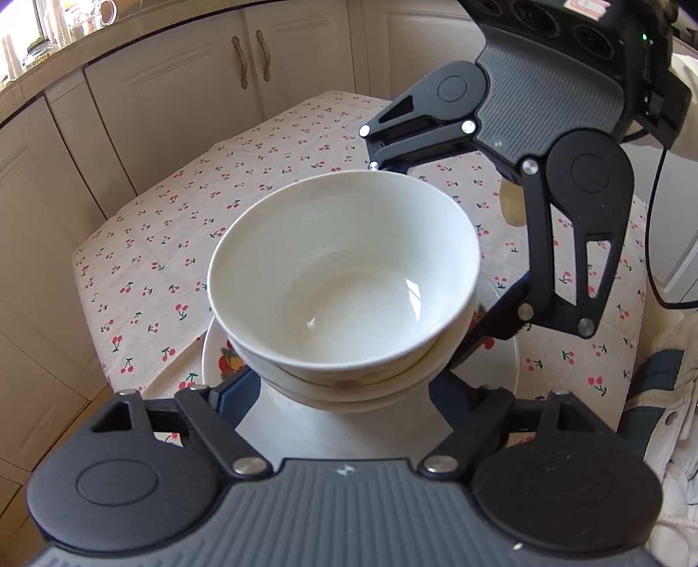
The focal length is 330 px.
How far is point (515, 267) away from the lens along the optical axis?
0.255 meters

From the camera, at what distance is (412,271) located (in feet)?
0.497

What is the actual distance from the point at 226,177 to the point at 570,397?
43.1 cm

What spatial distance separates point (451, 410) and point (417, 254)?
0.239ft

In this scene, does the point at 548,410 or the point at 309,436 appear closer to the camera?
the point at 548,410

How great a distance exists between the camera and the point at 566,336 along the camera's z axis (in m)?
0.210

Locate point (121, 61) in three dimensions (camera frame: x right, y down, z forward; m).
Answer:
(-0.433, -0.446, 0.389)

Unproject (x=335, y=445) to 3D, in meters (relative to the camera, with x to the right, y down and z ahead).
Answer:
(-0.006, 0.088, 0.175)

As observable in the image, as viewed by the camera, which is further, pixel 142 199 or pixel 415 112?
pixel 142 199

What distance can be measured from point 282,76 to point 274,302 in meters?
0.818

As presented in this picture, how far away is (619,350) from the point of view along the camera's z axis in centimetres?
19.1

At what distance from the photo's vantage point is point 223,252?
0.126 meters

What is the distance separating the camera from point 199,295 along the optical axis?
27.1cm

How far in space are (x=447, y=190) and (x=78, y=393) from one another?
96.7cm

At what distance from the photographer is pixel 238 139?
1.521 ft

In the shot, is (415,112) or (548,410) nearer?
(548,410)

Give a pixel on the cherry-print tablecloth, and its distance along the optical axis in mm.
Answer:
(174, 244), 319 mm

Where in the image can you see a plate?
(501,371)

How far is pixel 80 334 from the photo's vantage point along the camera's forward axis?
1.937 feet
